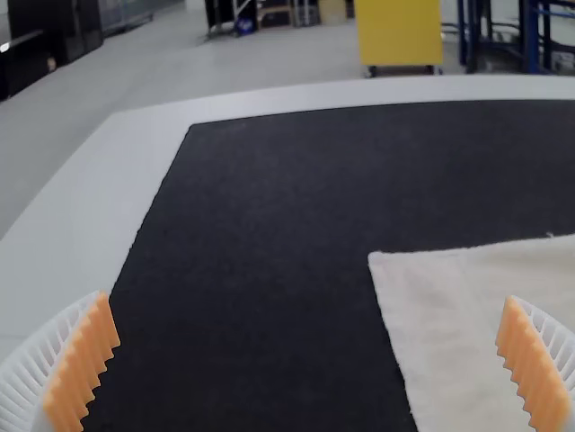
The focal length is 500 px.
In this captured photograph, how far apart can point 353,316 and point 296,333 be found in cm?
4.8

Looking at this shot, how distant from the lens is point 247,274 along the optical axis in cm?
46.0

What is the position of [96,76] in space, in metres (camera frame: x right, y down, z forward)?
(-2.665, -1.859, 5.414)

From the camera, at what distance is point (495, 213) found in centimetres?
51.0

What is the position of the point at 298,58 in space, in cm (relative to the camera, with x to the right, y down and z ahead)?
(-11.2, -166.6, 472.5)

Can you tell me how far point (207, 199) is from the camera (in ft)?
1.98

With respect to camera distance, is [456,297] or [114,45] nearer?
[456,297]

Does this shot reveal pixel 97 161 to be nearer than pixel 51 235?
No

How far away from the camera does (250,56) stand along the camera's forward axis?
5051mm

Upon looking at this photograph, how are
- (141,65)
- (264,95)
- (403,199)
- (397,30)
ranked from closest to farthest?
(403,199), (264,95), (397,30), (141,65)

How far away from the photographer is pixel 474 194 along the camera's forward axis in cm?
55.1

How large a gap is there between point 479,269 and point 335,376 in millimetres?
175

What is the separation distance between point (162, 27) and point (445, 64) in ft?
17.66

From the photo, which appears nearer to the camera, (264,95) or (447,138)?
(447,138)

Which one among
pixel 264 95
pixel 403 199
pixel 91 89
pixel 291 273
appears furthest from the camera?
pixel 91 89

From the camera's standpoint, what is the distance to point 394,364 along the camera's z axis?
1.134 feet

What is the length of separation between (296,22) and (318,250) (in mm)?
6639

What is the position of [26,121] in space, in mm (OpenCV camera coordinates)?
(-2907, -1065, 4187)

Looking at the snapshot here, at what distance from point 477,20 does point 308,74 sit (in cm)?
166.9

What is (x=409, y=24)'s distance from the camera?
3.65 metres

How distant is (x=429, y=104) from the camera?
84.8 centimetres

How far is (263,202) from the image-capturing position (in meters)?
0.58

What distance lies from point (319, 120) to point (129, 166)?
0.32 meters
